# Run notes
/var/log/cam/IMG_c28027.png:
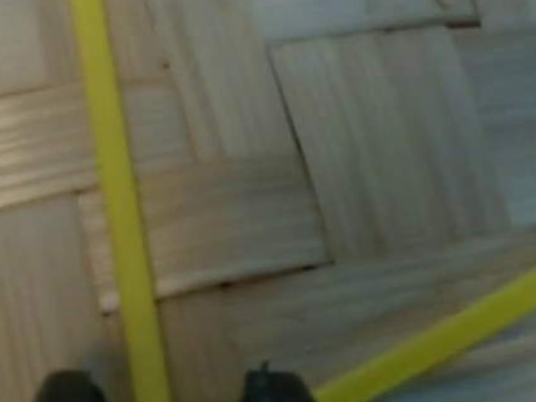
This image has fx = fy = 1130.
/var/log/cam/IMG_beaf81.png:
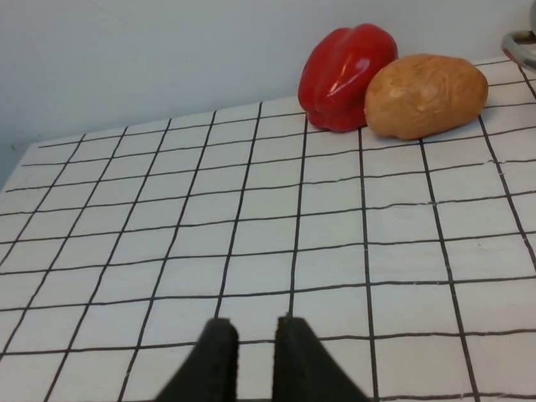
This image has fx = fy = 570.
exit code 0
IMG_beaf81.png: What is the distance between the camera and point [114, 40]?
54.2 cm
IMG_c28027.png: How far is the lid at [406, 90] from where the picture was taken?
14.9 cm
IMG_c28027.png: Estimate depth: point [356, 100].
14.7 cm
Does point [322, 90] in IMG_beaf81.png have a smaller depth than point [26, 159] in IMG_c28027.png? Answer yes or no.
No
